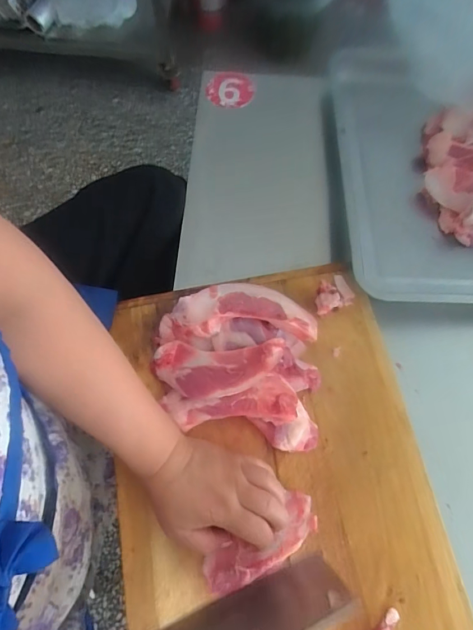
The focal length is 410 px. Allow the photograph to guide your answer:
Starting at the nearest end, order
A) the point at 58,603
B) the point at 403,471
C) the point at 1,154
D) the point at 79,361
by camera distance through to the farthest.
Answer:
the point at 79,361 → the point at 58,603 → the point at 403,471 → the point at 1,154

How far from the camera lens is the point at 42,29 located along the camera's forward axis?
45.00 inches

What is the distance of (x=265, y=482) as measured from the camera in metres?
0.40

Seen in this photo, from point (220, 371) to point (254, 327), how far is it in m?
0.06

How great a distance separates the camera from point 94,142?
3.927ft

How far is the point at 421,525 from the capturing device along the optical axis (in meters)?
0.42

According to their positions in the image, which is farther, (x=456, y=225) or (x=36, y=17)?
(x=36, y=17)

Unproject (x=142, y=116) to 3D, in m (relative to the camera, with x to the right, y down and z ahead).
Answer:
(-0.279, -0.586, 1.210)

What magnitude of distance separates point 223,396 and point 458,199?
430 mm

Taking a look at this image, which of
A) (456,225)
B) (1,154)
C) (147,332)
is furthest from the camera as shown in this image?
(1,154)

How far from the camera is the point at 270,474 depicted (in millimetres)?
408

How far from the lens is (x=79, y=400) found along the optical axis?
1.089 ft

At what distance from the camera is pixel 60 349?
0.31 metres

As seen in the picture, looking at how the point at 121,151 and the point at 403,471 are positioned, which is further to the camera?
the point at 121,151

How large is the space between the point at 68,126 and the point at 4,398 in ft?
4.06

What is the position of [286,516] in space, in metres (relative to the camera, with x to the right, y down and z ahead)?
(0.048, 0.195, 0.397)

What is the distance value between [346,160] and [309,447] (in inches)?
15.73

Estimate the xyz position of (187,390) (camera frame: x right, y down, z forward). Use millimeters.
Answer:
(-53, 82, 444)

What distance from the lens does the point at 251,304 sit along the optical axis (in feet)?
1.54

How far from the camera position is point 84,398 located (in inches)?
13.03

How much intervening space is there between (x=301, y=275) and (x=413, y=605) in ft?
1.19

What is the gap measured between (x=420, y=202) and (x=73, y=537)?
594mm

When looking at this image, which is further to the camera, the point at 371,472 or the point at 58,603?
the point at 371,472
